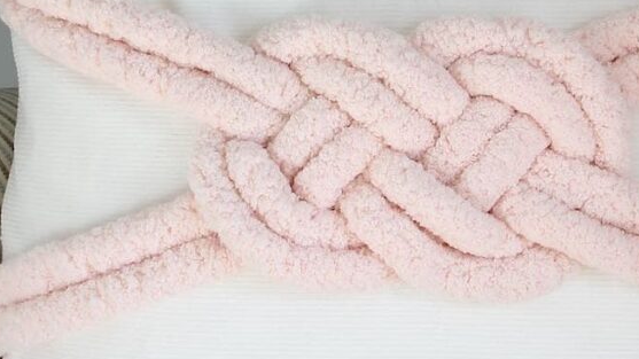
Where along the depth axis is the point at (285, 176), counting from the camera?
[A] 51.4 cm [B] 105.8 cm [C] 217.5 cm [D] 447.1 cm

[B]

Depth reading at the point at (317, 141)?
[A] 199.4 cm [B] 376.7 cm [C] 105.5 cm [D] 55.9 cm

[C]

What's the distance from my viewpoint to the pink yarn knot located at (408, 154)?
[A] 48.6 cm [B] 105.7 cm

[B]

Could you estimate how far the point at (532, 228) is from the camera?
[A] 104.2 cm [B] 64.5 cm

[A]

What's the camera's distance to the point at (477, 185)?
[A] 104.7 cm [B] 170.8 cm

[A]

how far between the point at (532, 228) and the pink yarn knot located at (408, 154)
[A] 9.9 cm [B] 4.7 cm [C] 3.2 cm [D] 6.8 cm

[D]

